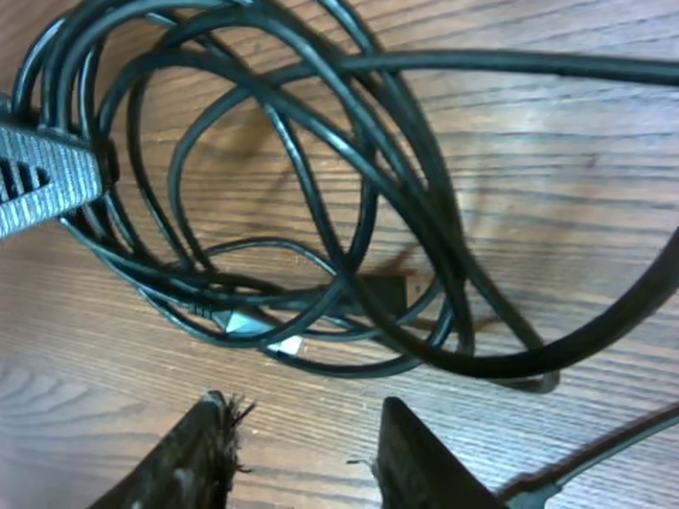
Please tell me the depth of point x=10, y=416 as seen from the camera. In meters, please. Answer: roughly 0.342 m
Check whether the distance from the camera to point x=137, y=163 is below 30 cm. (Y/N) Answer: Y
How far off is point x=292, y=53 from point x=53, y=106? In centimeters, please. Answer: roughly 11.4 cm
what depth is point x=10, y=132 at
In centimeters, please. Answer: roughly 12.4 cm
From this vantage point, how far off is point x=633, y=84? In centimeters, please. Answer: roughly 16.2 cm
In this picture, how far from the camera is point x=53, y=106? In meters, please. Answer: roughly 0.127 m
